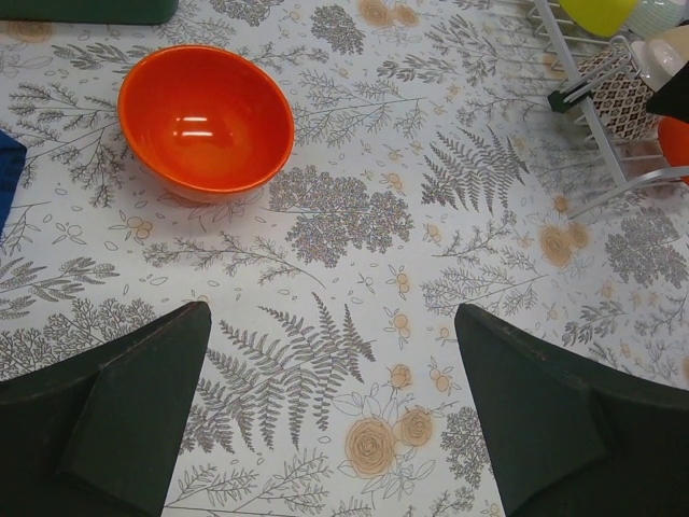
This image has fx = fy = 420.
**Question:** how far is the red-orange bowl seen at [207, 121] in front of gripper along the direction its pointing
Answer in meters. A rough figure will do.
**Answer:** 0.20 m

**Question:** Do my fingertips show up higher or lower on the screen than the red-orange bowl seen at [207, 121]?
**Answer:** Lower

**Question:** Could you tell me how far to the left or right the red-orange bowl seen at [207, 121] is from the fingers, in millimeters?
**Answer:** Left 95 mm

